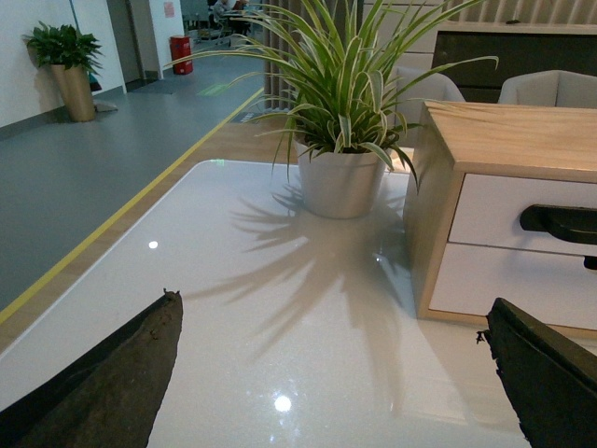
- left or right to line up w/ the drawer at <492, 201>?
- Right
- Let me know the depth of the drawer at <492, 201>. Report lengths in metres.
- 0.360 m
